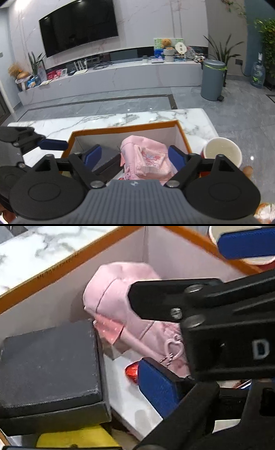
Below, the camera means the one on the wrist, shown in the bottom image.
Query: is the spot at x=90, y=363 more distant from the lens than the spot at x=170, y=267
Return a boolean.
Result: False
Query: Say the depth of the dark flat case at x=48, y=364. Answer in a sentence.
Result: Along the camera's viewing axis, the dark flat case at x=48, y=364 is 0.19m out.
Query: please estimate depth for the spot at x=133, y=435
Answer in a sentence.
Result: The spot at x=133, y=435 lies at roughly 0.21m from the camera.
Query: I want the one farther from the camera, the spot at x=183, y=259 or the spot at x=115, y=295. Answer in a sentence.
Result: Seen from the camera, of the spot at x=183, y=259 and the spot at x=115, y=295 the further one is the spot at x=183, y=259.
